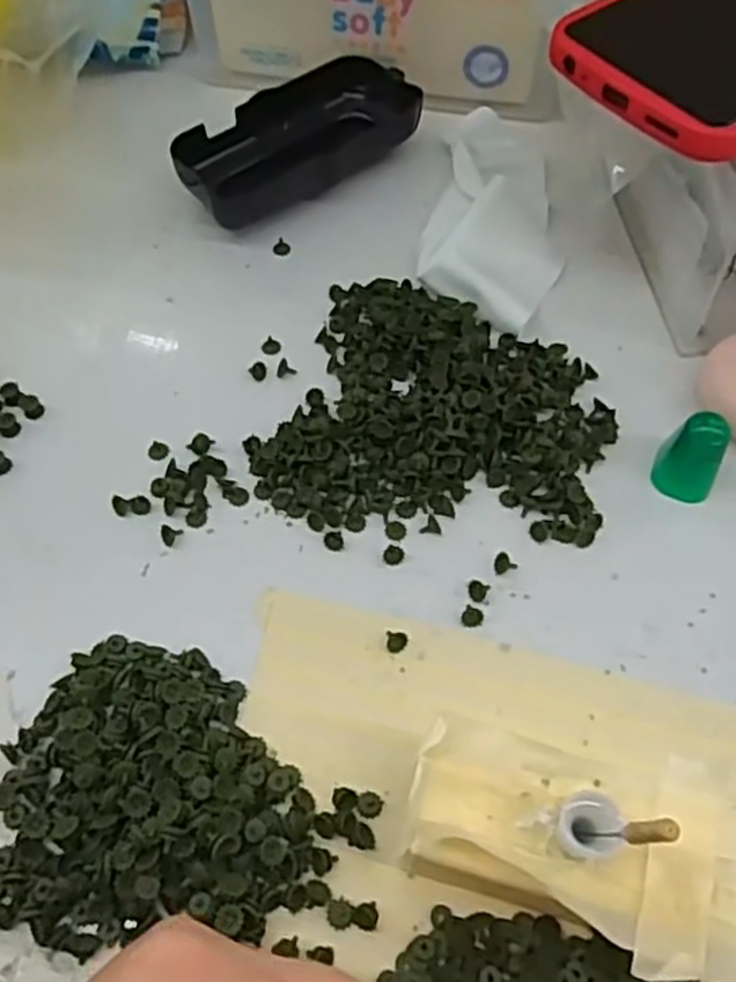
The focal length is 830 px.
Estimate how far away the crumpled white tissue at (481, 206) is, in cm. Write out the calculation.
Opposite edges: (492, 110), (492, 325)
Real size ≈ 9.0 cm
Size in the image = 325 − 110 = 215 px
Depth = focal length × real size ÷ size in the image = 830 × 9.0 ÷ 215 = 34.7 cm
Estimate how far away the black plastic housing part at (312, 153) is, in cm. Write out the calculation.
Opposite edges: (193, 195), (408, 81)
Real size ≈ 10.7 cm
Size in the image = √((408 − 193)² + (195 − 81)²) = 243 px
Depth = focal length × real size ÷ size in the image = 830 × 10.7 ÷ 243 = 36.5 cm
